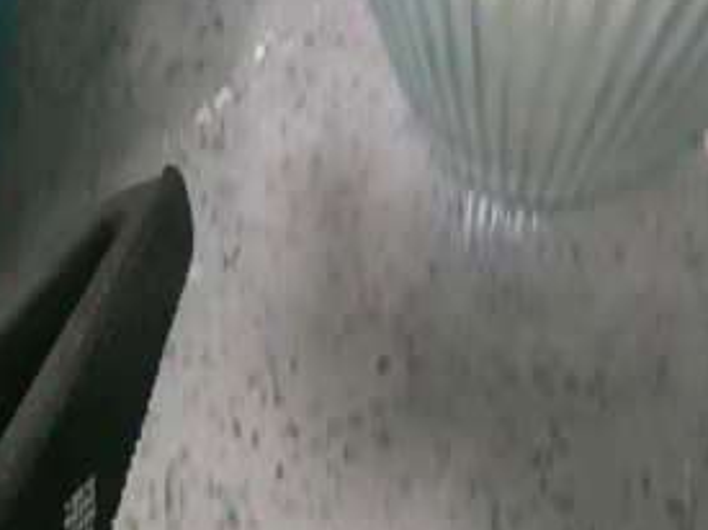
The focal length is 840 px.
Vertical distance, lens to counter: 0.19 m
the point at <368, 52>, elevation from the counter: 0.00 m
